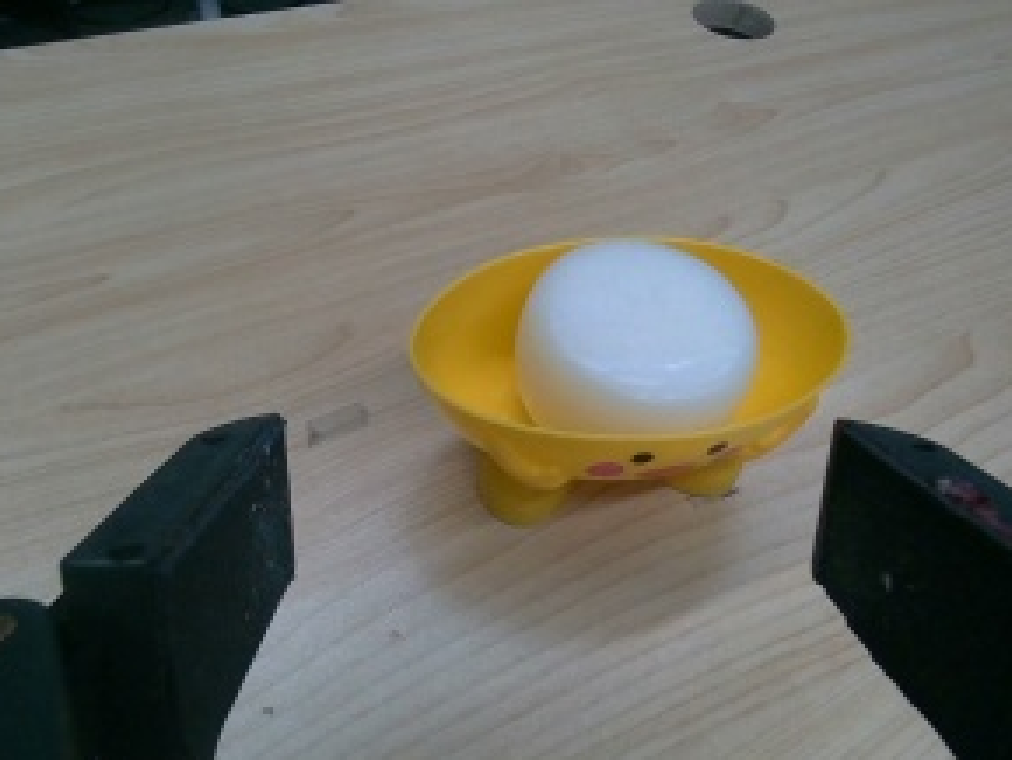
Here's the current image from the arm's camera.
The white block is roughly 6cm across.
